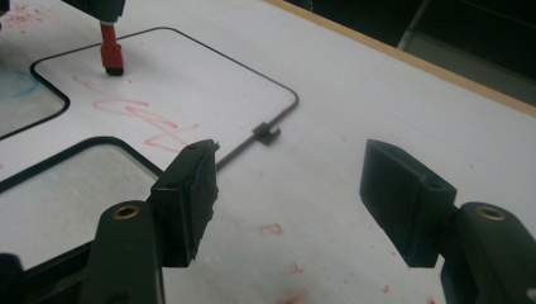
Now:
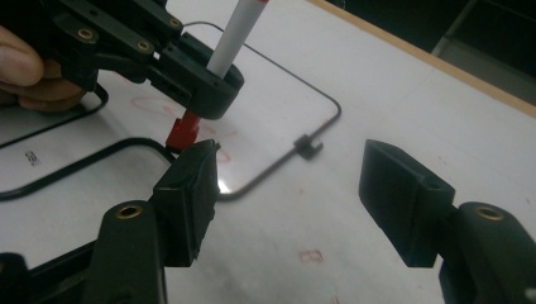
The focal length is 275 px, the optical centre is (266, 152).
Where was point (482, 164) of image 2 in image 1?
[431, 137]
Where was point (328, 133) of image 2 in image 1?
[286, 120]
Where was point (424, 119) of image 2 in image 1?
[377, 102]
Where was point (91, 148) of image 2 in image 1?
[54, 150]
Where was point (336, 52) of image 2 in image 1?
[295, 47]
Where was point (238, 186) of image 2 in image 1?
hidden
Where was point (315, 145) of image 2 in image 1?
[272, 131]
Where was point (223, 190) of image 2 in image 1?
hidden
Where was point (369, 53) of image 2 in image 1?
[326, 46]
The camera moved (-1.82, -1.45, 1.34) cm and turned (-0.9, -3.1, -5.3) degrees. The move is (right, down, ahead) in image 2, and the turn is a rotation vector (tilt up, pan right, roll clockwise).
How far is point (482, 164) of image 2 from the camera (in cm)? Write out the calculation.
In image 1: (431, 137)
Lens distortion: small
Without the rotation = (431, 137) rotated by (0.9, 3.1, 5.3) degrees = (453, 149)
Shift in x = 453 - 482 = -29 px
Pixels from centre = 453 - 266 = 187 px
Depth = (focal length * move right - pixels from centre * move ahead) / shift = (275 * (-1.82) - 187 * 1.34) / (-29) = (-500.5 - 250.58) / (-29) = -751.08 / (-29) = 25.9 cm
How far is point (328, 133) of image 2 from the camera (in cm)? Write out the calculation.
In image 1: (286, 120)
Lens distortion: small
Without the rotation = (286, 120) rotated by (0.9, 3.1, 5.3) degrees = (304, 118)
Shift in x = 304 - 328 = -24 px
Pixels from centre = 304 - 266 = 38 px
Depth = (focal length * move right - pixels from centre * move ahead) / shift = (275 * (-1.82) - 38 * 1.34) / (-24) = (-500.5 - 50.92) / (-24) = -551.42 / (-24) = 23.0 cm
